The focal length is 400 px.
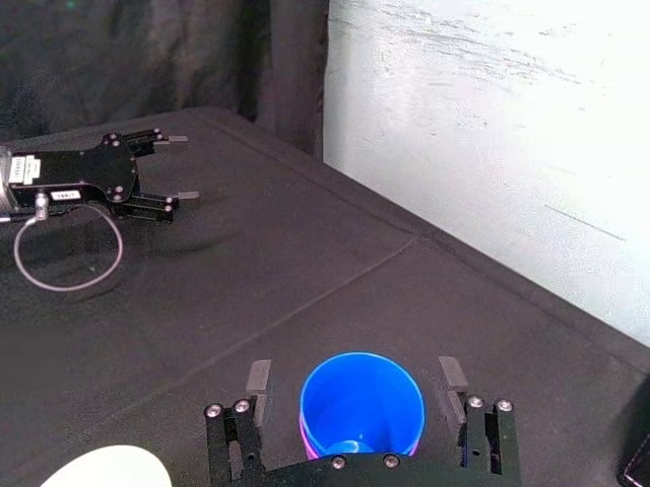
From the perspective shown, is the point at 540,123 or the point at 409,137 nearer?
the point at 540,123

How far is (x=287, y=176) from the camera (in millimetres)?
595

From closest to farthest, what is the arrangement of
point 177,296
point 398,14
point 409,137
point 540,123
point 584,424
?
point 584,424 < point 177,296 < point 540,123 < point 398,14 < point 409,137

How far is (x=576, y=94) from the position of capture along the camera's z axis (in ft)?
1.820

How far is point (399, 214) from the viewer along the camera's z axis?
52.1 centimetres

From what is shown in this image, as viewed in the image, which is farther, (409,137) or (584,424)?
(409,137)

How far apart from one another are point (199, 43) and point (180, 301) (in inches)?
22.40

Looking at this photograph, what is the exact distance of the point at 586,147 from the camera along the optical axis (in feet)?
1.865

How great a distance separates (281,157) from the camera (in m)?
0.645

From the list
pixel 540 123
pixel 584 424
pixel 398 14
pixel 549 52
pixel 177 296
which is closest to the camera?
pixel 584 424

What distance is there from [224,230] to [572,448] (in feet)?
1.291

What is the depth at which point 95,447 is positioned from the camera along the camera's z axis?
271 millimetres

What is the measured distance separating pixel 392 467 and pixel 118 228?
454 millimetres

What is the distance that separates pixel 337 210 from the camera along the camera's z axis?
20.66 inches

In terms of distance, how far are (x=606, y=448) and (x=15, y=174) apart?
19.94 inches

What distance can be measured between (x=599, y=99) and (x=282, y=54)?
0.579m

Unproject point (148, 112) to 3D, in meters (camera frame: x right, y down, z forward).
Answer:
(-0.346, -0.265, 0.763)

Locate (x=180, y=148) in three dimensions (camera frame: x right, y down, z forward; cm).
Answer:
(-24.5, -16.8, 65.8)

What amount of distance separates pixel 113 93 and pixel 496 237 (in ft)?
2.448

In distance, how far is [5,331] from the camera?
1.136ft

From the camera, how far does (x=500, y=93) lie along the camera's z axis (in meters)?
0.642

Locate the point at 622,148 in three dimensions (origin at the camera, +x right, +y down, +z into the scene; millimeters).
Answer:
(395, -137, 534)

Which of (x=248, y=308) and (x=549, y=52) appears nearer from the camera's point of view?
(x=248, y=308)
